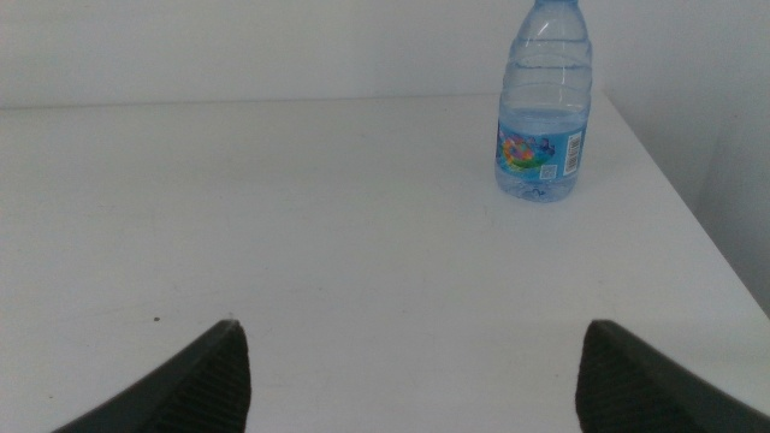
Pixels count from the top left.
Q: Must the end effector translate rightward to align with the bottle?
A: yes
